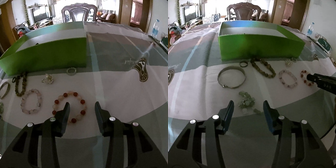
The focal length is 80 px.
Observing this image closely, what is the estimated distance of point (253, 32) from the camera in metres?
0.30

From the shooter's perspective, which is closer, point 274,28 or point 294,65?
point 294,65

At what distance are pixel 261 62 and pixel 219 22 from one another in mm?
600

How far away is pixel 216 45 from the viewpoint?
0.804 ft

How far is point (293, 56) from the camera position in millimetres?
252

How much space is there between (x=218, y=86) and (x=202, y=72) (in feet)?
0.20

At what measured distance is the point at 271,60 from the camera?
22.5cm

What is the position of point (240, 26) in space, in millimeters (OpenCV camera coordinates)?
(-51, -260, 289)

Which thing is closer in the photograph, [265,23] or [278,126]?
[278,126]

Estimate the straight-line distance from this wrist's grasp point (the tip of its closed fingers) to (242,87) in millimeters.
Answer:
40

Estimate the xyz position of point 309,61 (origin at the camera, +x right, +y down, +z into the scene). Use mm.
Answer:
(262, -101, 280)

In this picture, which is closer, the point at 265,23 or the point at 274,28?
the point at 265,23

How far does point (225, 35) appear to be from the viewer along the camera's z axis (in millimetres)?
141

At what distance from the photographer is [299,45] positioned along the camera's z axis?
21.0 cm

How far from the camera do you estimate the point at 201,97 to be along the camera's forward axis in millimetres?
132

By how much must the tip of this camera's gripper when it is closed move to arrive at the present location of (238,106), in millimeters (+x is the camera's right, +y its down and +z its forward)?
(-17, 9, 5)

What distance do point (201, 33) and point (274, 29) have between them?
41.4cm

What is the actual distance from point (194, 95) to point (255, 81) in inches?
5.36

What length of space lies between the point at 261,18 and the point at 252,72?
278.5cm

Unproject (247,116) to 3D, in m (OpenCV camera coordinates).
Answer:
(-0.008, 0.056, 0.127)

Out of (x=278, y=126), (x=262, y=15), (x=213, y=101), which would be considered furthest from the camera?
(x=262, y=15)

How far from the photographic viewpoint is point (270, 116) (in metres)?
0.08

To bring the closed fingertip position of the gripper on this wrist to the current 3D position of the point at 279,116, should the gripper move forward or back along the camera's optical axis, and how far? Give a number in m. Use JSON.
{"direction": "back", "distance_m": 0.053}

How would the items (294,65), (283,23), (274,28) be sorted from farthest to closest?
(283,23), (274,28), (294,65)

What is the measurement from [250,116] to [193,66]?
19.9cm

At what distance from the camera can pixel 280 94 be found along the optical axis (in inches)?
6.33

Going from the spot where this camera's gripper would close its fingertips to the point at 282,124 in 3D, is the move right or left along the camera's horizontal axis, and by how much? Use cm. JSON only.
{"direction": "right", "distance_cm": 3.6}
